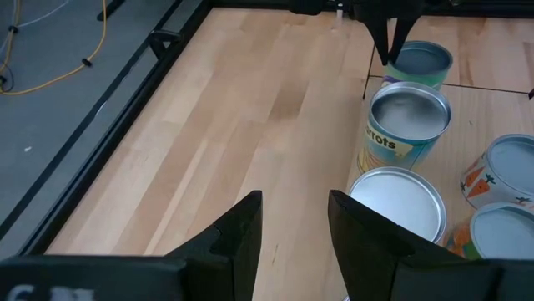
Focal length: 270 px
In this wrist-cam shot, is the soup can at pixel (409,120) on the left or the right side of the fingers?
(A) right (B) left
(A) right
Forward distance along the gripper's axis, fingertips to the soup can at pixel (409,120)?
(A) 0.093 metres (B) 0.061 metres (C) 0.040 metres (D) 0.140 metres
(D) 0.140 metres
